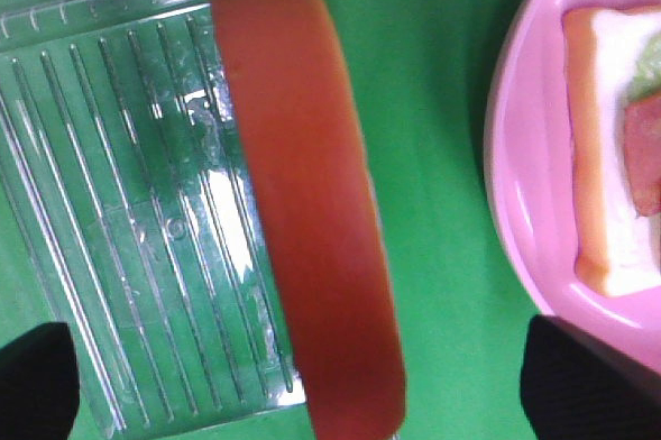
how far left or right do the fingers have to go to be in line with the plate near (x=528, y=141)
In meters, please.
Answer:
right: 0.089 m
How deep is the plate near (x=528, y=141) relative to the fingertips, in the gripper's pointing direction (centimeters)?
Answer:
10.6 cm
